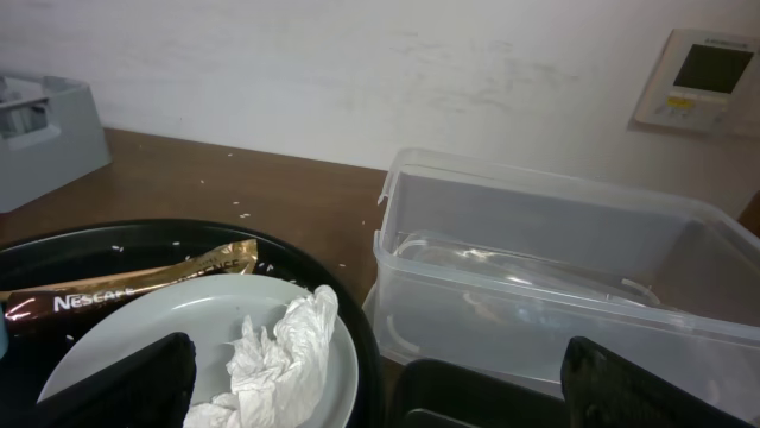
**Are my fingertips within 330 mm of the plate at (x=202, y=307)?**
yes

